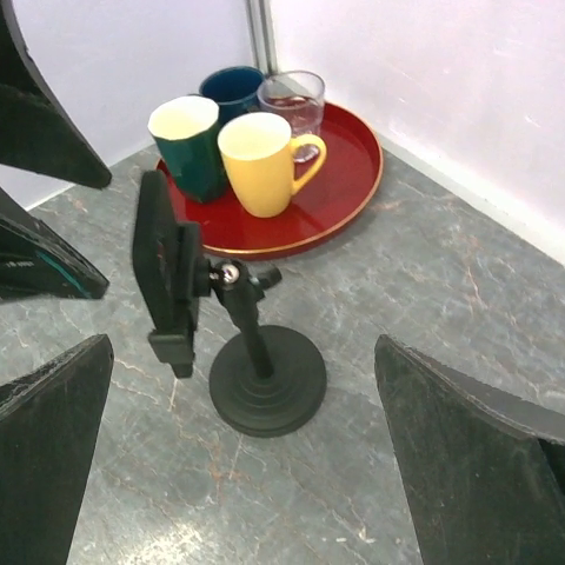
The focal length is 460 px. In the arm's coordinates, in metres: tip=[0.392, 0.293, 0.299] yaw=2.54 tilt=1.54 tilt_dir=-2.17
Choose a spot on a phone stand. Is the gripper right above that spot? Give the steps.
Phone stand: pixel (267, 383)
Spot straight below the gripper: (293, 526)
Offset right in the image ≈ -0.016 m
Offset up in the image ≈ 0.117 m
Image right, in the arm's axes = (cos(yaw), sin(yaw)) = (cos(2.54), sin(2.54)) = (-0.824, 0.566)
Image up, in the arm's axes = (-sin(yaw), cos(yaw)) = (-0.566, -0.824)
Move = offset right × image right + offset up × image up = -0.016 × (-0.824, 0.566) + 0.117 × (-0.566, -0.824) = (-0.053, -0.105) m
New position = tip + move = (0.392, 0.293) + (-0.053, -0.105) = (0.339, 0.188) m
Length of the move = √((-0.053)² + (-0.105)²) = 0.118 m
Lined up (within 0.02 m)? 0.118 ≥ 0.02, so no
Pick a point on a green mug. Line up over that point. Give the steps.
Green mug: pixel (184, 147)
Spot straight below the gripper: (293, 526)
Offset right in the image ≈ -0.093 m
Offset up in the image ≈ 0.367 m
Image right, in the arm's axes = (cos(yaw), sin(yaw)) = (cos(2.54), sin(2.54)) = (-0.824, 0.566)
Image up, in the arm's axes = (-sin(yaw), cos(yaw)) = (-0.566, -0.824)
Move = offset right × image right + offset up × image up = -0.093 × (-0.824, 0.566) + 0.367 × (-0.566, -0.824) = (-0.131, -0.355) m
New position = tip + move = (0.392, 0.293) + (-0.131, -0.355) = (0.261, -0.062) m
Length of the move = √((-0.131)² + (-0.355)²) = 0.378 m
Lined up before moving (within 0.02 m)? 0.378 ≥ 0.02, so no
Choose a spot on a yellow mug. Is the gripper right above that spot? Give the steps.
Yellow mug: pixel (258, 165)
Spot straight below the gripper: (293, 526)
Offset right in the image ≈ -0.010 m
Offset up in the image ≈ 0.328 m
Image right, in the arm's axes = (cos(yaw), sin(yaw)) = (cos(2.54), sin(2.54)) = (-0.824, 0.566)
Image up, in the arm's axes = (-sin(yaw), cos(yaw)) = (-0.566, -0.824)
Move = offset right × image right + offset up × image up = -0.010 × (-0.824, 0.566) + 0.328 × (-0.566, -0.824) = (-0.177, -0.276) m
New position = tip + move = (0.392, 0.293) + (-0.177, -0.276) = (0.215, 0.017) m
Length of the move = √((-0.177)² + (-0.276)²) = 0.328 m
Lined up (within 0.02 m)? 0.328 ≥ 0.02, so no
